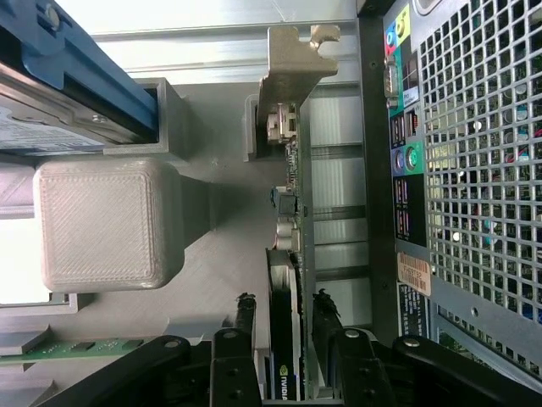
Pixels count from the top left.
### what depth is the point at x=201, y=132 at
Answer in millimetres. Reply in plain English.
Relative to the camera, the point at x=201, y=132 sits at a depth of 208 mm.

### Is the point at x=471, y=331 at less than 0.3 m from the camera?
Yes

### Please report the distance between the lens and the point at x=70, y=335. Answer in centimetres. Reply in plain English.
The point at x=70, y=335 sits 20.9 cm from the camera.

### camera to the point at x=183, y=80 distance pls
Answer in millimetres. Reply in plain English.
The distance from the camera to the point at x=183, y=80 is 212 mm.

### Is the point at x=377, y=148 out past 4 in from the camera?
Yes

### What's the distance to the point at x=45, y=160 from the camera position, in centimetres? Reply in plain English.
In camera coordinates, the point at x=45, y=160 has a depth of 20.1 cm.

